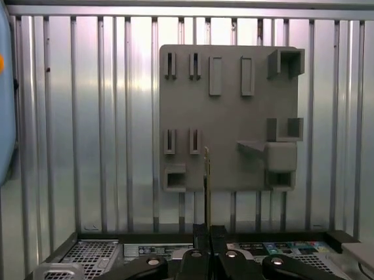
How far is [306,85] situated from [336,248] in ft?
0.788

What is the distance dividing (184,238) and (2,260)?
10.97 inches

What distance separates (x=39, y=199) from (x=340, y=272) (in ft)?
1.384

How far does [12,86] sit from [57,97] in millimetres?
57

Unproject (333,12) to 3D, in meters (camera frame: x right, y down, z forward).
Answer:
(0.224, -0.195, 0.387)

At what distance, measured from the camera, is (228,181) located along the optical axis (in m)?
0.394

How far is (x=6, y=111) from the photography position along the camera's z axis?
0.354m

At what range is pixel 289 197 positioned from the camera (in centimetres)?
40.2

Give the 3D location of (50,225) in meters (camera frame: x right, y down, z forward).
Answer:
(-0.208, 0.131, 0.398)

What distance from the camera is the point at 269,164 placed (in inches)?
10.00

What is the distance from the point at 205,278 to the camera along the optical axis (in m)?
0.095

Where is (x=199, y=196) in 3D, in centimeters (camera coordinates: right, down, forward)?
(1.9, 8.6, 40.0)

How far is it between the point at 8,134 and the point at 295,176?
15.78 inches

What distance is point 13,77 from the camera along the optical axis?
36.9 cm

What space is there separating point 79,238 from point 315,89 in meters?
0.426

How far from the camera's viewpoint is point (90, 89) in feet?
1.272

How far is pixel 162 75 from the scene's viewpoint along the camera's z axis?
0.381 m

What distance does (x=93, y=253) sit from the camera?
35.6cm
